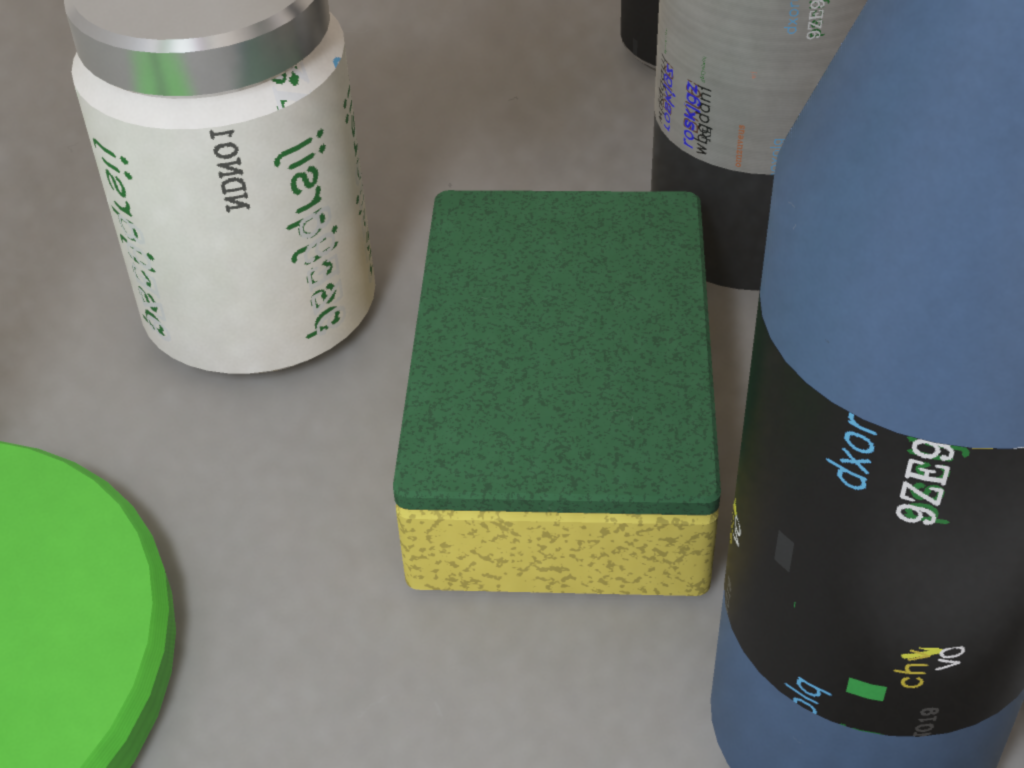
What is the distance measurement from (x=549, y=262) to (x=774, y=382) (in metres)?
0.14

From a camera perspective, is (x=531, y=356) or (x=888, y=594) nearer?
(x=888, y=594)

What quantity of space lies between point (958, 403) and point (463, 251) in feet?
0.60

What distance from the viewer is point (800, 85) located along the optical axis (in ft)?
1.16

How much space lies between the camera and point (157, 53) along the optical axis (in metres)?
0.31

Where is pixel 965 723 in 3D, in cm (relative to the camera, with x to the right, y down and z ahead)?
(8.0, 6.0, 25.2)

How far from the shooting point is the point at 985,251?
0.593 feet

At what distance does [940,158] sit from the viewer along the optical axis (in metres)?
0.18

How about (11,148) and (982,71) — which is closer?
(982,71)

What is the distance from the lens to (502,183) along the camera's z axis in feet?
1.44

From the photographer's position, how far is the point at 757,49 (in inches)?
13.65

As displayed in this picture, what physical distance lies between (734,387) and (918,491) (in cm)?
16.5

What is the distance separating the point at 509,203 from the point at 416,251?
51 millimetres

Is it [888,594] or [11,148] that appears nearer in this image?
[888,594]

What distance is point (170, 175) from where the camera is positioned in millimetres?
329

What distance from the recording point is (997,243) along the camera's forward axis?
18.0cm

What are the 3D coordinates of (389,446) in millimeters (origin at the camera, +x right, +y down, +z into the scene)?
(-31, 16, 361)

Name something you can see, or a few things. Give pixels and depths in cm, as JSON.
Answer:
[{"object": "sponge", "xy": [561, 398], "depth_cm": 32.2}]
